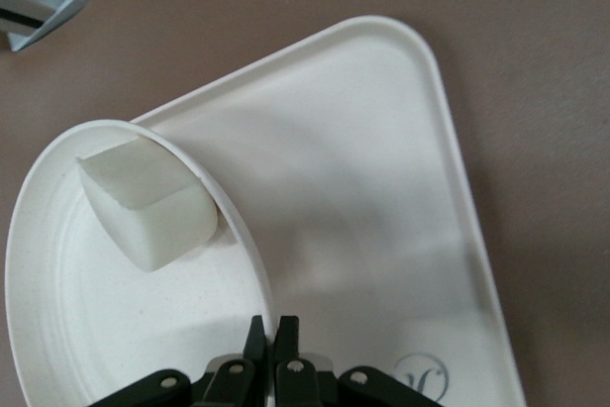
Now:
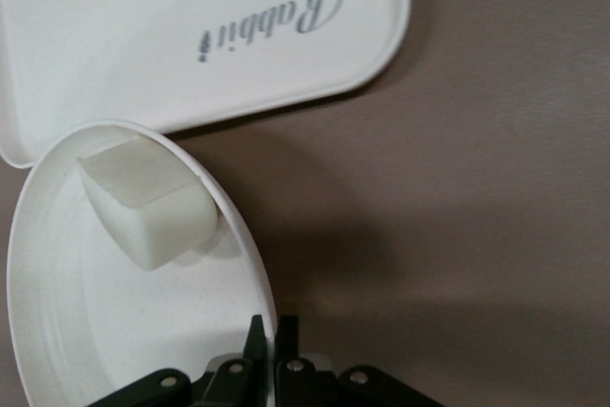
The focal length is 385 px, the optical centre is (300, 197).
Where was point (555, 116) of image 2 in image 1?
out of view
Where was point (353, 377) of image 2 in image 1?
on the gripper
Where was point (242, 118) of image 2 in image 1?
out of view
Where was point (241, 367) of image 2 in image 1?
on the gripper
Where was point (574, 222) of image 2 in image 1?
out of view
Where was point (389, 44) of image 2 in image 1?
out of view
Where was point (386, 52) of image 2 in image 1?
out of view
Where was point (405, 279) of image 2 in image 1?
out of view
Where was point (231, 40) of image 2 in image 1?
hidden
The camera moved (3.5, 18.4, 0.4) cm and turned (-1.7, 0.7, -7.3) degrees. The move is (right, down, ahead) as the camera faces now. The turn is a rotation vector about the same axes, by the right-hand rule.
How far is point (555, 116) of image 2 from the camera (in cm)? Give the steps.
Match in image 1: out of view, so can't triangulate
Estimated depth: about 14.7 cm
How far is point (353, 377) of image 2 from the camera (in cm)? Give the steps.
Match in image 1: it moves with the camera, so can't triangulate
Estimated depth: about 11.0 cm
